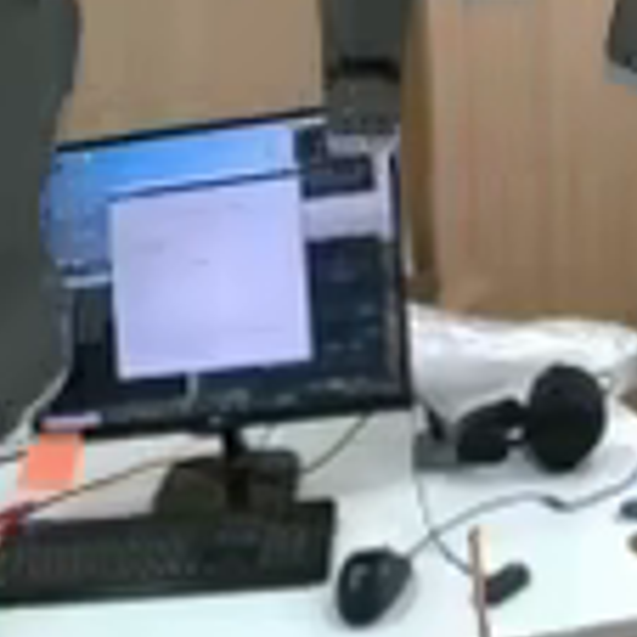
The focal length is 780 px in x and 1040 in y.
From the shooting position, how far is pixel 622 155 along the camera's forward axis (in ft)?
8.63

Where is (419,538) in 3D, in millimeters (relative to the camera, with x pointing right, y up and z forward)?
(122, -199, 943)

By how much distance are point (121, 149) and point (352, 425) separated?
19.79 inches

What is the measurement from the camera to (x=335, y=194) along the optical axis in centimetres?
106.5

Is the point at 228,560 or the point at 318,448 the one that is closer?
the point at 228,560

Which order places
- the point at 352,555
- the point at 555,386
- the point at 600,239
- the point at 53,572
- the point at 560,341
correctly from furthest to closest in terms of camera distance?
the point at 600,239, the point at 560,341, the point at 555,386, the point at 53,572, the point at 352,555

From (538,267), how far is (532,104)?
419mm

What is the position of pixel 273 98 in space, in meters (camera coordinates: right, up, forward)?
(-0.162, 0.596, 2.752)

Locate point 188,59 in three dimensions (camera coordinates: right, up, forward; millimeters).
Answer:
(-462, 698, 2723)

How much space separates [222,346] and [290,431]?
0.834 ft

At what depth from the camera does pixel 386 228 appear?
1.06 m

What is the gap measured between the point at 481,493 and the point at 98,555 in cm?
49.1

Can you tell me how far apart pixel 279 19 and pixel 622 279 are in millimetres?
1388

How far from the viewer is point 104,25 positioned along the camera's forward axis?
106.16 inches

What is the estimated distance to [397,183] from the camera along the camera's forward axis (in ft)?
3.48

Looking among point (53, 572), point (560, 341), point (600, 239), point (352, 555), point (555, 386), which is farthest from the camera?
point (600, 239)

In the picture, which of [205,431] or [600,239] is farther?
[600,239]

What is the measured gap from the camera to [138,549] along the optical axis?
0.96 meters

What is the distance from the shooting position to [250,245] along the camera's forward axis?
1.08m

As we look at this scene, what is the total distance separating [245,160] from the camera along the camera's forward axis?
3.528ft

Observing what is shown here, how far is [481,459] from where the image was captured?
107.8 cm

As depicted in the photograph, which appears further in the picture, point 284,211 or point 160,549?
point 284,211

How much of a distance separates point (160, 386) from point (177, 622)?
1.028 feet
